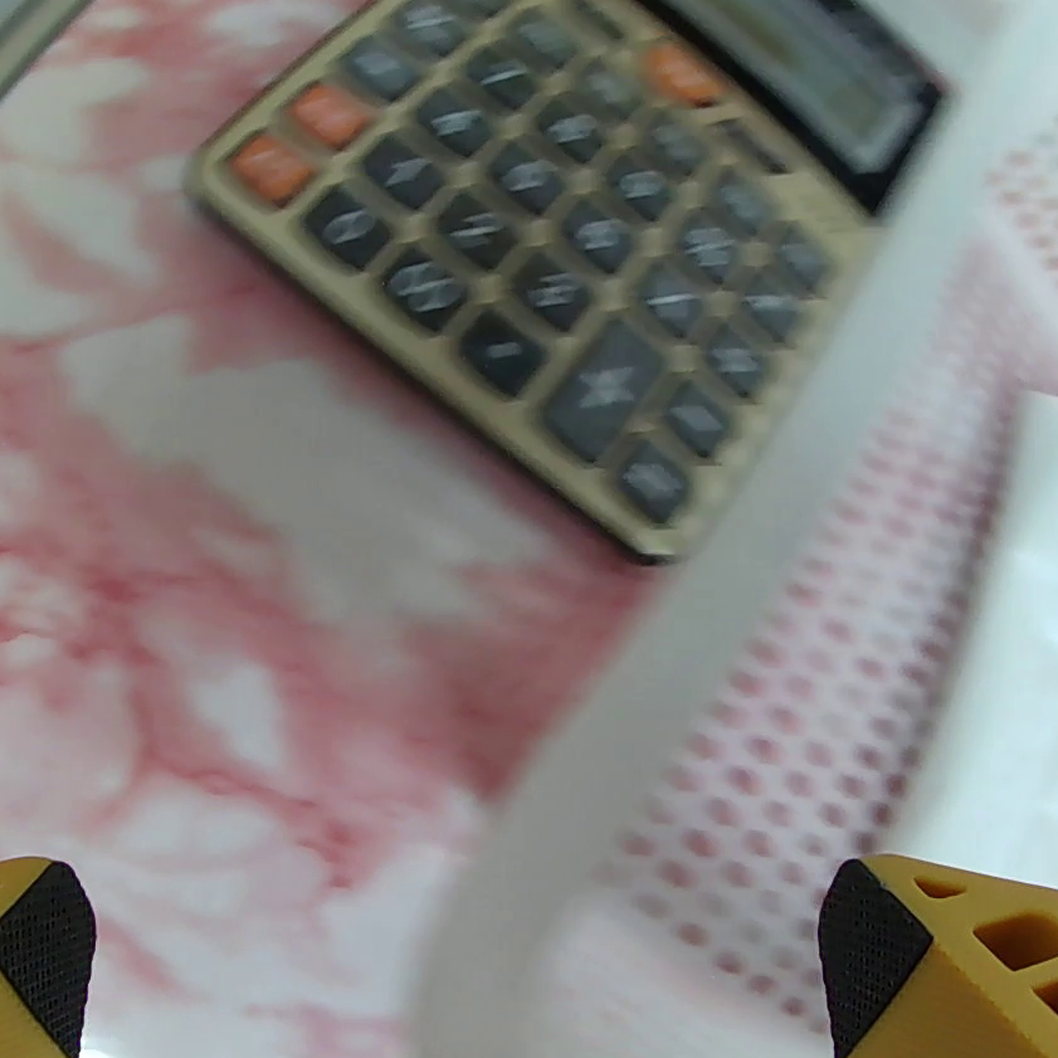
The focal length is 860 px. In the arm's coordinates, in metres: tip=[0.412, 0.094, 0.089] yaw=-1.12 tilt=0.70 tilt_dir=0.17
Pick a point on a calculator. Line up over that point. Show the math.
Calculator: at (588, 174)
Where the gripper would land: (319, 794)
Error right in the image ≈ 0.056 m
Error up in the image ≈ 0.139 m
Image right, in the arm's axes = (cos(yaw), sin(yaw)) = (cos(-1.12), sin(-1.12)) = (0.436, -0.900)
Image up, in the arm's axes = (-sin(yaw), cos(yaw)) = (0.900, 0.436)
Move = error right * image right + error up * image up = 0.056 * (0.436, -0.900) + 0.139 * (0.900, 0.436) = (0.150, 0.010) m
Target = tip + move = (0.412, 0.094) + (0.150, 0.010) = (0.562, 0.104) m
Distance to move = sqrt(0.150^2 + 0.010^2) = 0.150 m
Lined up before the move (within 0.02 m)? 0.150 >= 0.02, so no
